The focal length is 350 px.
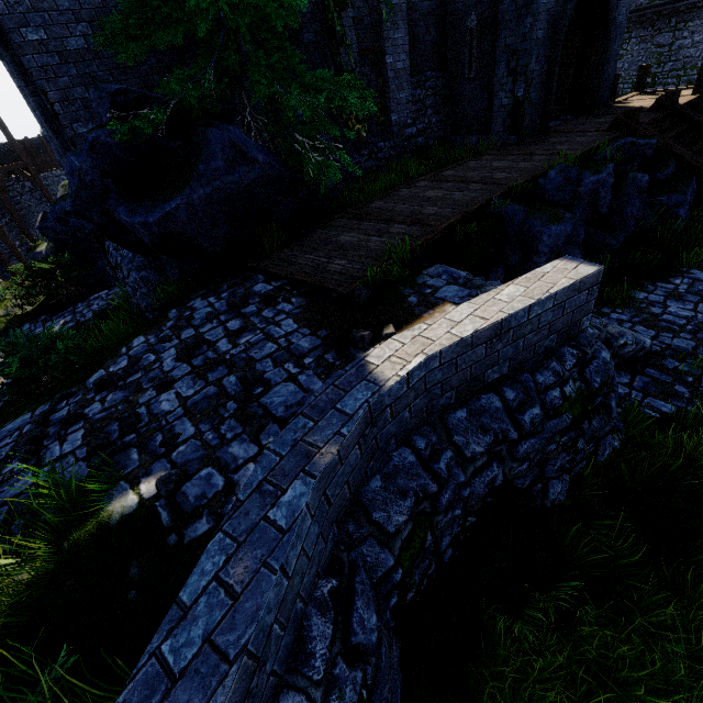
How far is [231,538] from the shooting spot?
1.97 m

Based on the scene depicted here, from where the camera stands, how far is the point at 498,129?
11930 mm

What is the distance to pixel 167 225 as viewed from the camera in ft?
18.4

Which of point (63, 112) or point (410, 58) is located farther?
point (410, 58)

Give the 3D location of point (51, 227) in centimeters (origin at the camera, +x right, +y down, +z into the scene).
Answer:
(-1078, -443, 1261)

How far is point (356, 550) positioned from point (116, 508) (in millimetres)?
2045

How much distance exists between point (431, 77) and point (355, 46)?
339 centimetres

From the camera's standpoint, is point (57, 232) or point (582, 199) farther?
point (57, 232)

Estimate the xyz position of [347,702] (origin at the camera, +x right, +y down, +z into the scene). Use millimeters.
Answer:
(-22, 2003, 2006)

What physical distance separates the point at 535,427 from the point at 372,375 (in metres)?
1.96

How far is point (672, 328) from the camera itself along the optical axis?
6.44 m

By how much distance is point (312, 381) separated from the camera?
153 inches

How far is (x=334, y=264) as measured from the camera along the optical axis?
627cm

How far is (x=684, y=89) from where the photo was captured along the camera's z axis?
1525 cm

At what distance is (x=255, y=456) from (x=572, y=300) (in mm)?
3503

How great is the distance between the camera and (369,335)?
4266 millimetres

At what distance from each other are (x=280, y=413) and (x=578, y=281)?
3.26 meters

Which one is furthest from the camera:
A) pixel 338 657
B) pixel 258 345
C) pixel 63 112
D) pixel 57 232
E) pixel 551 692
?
pixel 57 232

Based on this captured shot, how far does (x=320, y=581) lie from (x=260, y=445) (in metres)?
1.32

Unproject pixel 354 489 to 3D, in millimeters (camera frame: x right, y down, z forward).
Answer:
(21, 1060, 2703)

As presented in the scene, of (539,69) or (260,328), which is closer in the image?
(260,328)

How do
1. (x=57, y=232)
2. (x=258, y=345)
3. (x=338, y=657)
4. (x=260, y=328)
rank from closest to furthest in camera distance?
(x=338, y=657), (x=258, y=345), (x=260, y=328), (x=57, y=232)

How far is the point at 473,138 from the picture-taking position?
12.7m
